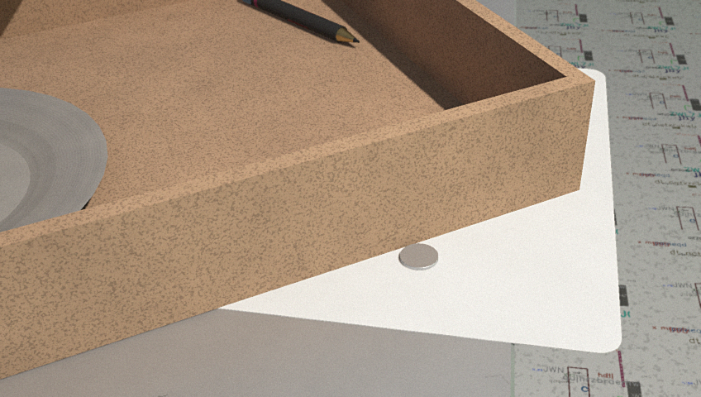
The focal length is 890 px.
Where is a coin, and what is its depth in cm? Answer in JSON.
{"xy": [419, 256], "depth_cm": 49.4}
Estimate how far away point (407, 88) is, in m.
0.647
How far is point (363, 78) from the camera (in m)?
0.662
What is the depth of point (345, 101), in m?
0.635
